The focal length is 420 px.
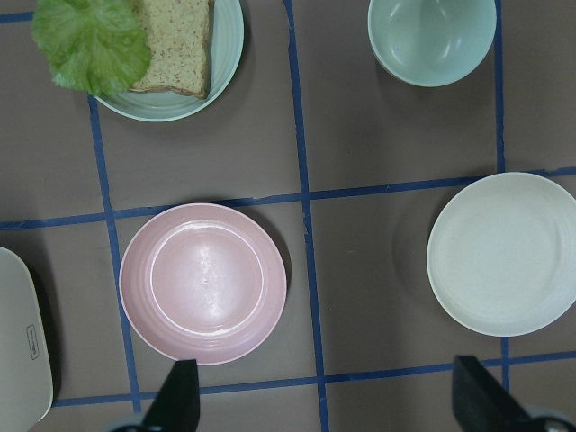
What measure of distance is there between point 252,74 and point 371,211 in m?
0.220

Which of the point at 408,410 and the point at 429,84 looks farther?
the point at 408,410

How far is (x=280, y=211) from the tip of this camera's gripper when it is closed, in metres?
0.362

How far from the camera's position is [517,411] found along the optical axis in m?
0.113

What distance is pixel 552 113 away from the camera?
0.504 meters

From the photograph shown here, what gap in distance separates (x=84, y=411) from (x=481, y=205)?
0.573 meters

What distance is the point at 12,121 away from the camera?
497 mm

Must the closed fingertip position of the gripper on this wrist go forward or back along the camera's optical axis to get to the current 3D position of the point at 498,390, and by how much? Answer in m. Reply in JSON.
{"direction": "back", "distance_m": 0.038}

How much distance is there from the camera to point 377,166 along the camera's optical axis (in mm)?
509

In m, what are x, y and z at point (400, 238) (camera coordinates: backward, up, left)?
(-0.521, -0.030, -0.135)

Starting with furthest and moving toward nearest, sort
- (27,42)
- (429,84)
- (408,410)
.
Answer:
(408,410), (27,42), (429,84)

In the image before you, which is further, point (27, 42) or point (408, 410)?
point (408, 410)

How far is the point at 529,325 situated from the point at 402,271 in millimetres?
169

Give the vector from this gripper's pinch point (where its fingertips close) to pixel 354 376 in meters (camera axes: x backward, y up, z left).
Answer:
(-0.384, -0.153, -0.069)

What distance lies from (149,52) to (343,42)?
0.727ft

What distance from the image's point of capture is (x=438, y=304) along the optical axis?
20.95 inches

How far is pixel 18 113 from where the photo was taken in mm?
496

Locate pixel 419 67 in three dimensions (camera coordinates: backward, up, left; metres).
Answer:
(-0.482, 0.172, -0.148)

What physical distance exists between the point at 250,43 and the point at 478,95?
0.279m

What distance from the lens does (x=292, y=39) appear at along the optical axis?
1.605 ft

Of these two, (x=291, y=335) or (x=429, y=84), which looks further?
(x=291, y=335)

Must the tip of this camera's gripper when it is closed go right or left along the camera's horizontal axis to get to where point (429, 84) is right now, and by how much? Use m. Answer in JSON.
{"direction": "right", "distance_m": 0.137}

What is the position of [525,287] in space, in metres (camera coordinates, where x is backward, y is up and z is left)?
(-0.524, -0.091, -0.294)

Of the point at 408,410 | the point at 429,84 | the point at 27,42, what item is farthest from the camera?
the point at 408,410

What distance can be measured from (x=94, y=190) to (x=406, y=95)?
39.6cm

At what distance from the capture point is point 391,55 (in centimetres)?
48.0

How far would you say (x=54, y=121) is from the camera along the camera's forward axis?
49.8 cm
